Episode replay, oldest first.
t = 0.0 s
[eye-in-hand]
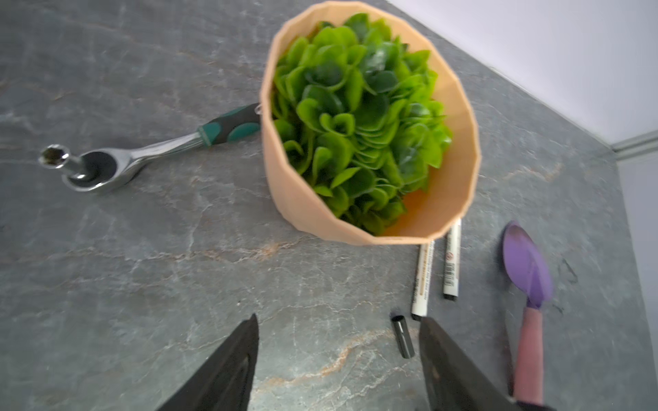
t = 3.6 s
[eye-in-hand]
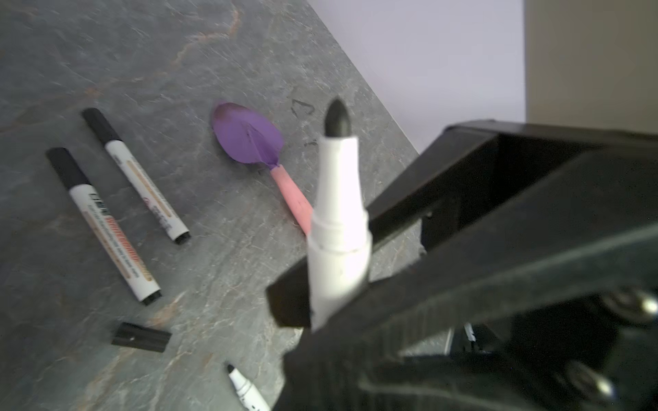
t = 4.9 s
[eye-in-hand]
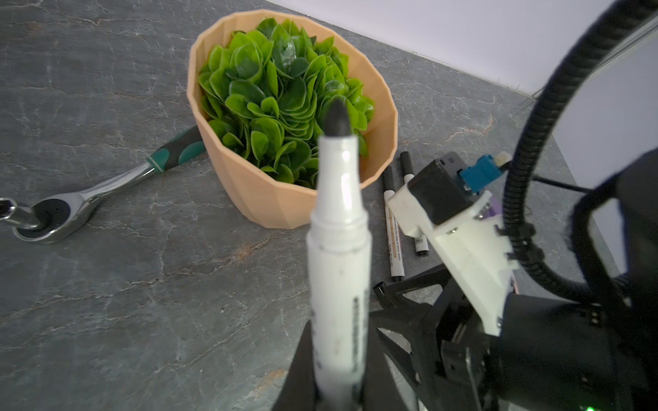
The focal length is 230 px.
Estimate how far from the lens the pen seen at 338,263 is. 2.0 inches
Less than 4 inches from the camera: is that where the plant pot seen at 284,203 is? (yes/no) no
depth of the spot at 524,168 4.3 inches
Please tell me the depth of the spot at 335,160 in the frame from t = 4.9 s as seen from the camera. 2.0 inches
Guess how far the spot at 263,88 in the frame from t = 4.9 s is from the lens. 5.6 inches
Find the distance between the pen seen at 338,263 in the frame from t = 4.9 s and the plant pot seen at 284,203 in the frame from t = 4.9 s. 3.9 inches
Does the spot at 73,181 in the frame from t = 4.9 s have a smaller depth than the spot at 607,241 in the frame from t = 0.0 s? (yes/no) yes
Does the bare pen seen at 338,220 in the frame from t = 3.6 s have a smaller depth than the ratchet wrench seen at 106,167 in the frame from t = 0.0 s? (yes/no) yes
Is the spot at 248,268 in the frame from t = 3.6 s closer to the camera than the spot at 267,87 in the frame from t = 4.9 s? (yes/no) no
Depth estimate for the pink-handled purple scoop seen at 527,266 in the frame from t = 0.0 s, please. 11.6 inches
